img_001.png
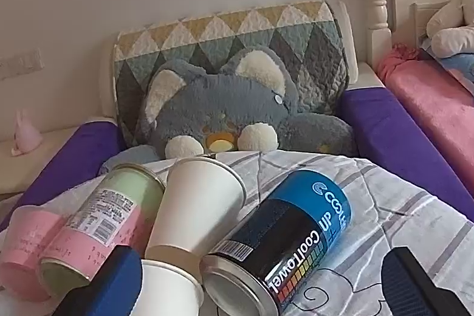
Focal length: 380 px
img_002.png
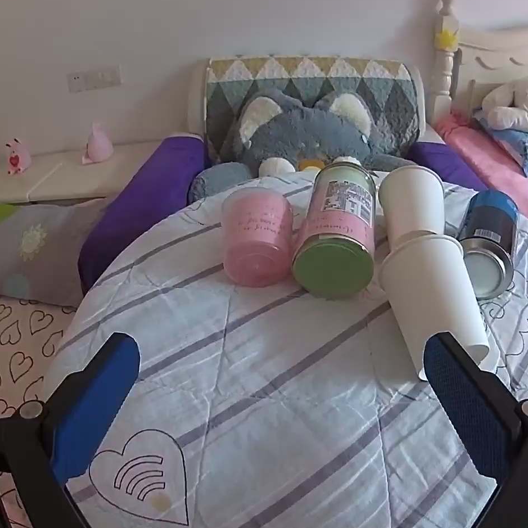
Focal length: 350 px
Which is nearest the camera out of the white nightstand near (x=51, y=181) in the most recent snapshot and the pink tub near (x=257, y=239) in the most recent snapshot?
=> pink tub
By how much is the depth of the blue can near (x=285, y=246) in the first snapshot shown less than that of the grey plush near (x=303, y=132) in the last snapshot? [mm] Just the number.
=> 651
